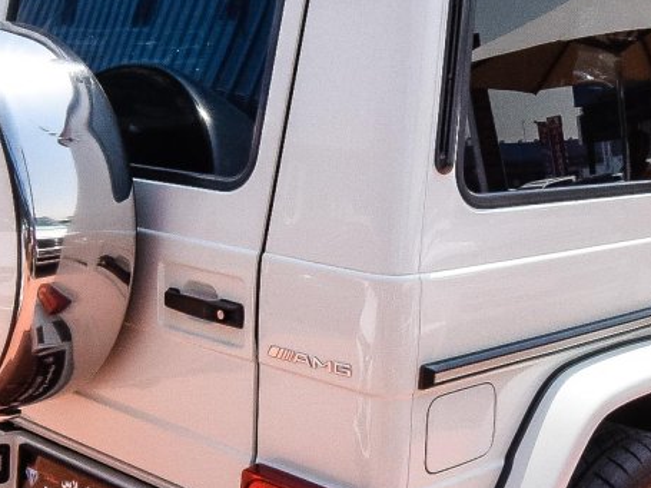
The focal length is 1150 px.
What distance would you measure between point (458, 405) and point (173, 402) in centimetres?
70

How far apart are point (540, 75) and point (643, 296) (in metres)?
0.65

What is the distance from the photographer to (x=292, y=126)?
94.7 inches

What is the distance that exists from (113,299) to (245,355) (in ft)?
1.16

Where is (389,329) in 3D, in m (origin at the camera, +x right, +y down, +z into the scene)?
(0.13, 0.16, 2.20)

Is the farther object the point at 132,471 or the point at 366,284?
the point at 132,471

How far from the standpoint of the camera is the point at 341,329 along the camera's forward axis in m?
2.26

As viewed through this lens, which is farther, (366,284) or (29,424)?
(29,424)

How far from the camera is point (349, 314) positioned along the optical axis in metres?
2.24

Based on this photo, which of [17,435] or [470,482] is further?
[17,435]

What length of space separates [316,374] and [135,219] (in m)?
0.61

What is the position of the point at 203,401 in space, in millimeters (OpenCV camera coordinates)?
(-267, 351, 2587)

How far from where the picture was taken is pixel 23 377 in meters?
2.57

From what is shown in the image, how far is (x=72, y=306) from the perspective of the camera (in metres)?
2.55

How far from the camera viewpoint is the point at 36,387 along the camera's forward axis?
103 inches

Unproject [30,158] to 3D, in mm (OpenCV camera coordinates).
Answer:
(-606, -177, 2461)

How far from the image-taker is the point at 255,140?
98.1 inches

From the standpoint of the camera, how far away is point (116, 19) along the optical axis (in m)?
3.04

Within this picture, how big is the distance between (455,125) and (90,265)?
844 millimetres

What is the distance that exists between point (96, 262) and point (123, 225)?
0.10 metres

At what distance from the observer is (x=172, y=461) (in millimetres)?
2715
